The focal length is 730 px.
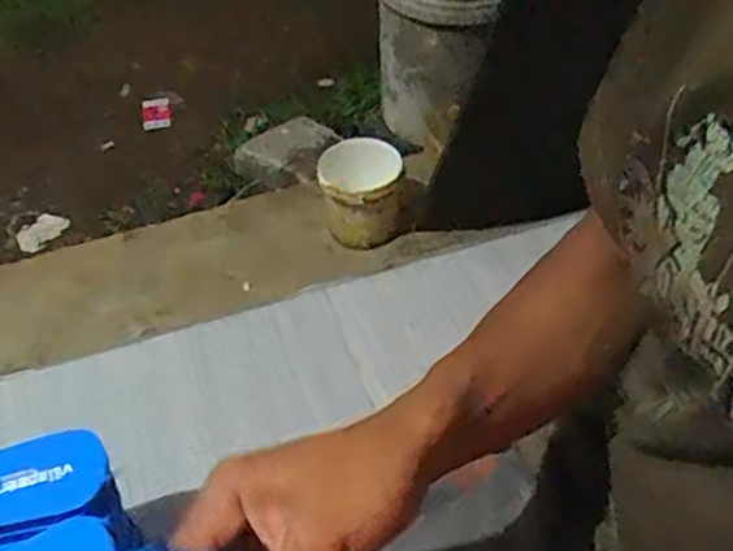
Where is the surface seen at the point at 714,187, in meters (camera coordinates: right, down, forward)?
(0.123, -0.031, 0.257)

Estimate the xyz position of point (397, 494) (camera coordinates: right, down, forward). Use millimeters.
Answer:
(12, 83, 276)

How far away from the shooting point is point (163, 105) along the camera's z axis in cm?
161.8

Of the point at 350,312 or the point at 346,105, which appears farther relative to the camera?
the point at 346,105

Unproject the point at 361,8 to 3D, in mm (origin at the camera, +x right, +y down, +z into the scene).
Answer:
(-12, -690, 1881)

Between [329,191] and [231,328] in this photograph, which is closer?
[231,328]

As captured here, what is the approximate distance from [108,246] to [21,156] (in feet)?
2.175

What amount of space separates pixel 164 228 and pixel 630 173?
95.4 cm

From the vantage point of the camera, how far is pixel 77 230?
4.880ft

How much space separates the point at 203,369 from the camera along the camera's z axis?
846 millimetres

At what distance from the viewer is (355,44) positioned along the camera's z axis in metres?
1.931

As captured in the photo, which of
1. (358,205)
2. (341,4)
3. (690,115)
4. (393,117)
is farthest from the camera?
(341,4)

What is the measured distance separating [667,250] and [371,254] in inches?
31.94

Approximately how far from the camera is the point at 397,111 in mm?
1462

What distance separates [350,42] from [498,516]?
168.1 cm

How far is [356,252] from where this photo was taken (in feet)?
3.604

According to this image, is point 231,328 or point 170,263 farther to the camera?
point 170,263

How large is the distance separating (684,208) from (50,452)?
519mm

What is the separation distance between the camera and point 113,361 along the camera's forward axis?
0.836 meters

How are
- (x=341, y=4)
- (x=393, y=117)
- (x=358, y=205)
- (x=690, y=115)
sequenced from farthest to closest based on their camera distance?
(x=341, y=4) → (x=393, y=117) → (x=358, y=205) → (x=690, y=115)

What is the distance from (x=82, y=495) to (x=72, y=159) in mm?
1240

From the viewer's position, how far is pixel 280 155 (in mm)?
1424

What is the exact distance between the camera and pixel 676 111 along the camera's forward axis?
0.271m
